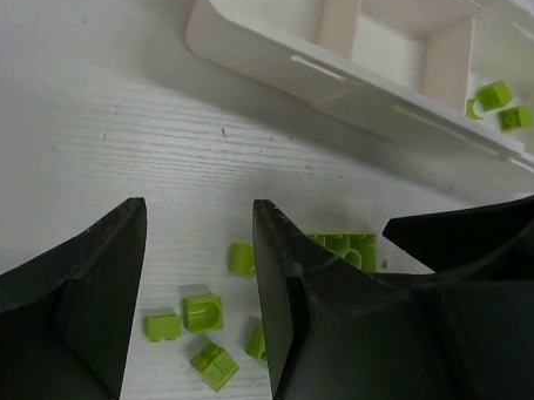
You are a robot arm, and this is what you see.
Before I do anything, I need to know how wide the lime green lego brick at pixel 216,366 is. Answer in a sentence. The real width of the lime green lego brick at pixel 216,366 is roughly 2 centimetres.
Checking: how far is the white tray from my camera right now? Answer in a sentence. Relative to the camera, the white tray sits at a depth of 29 centimetres.
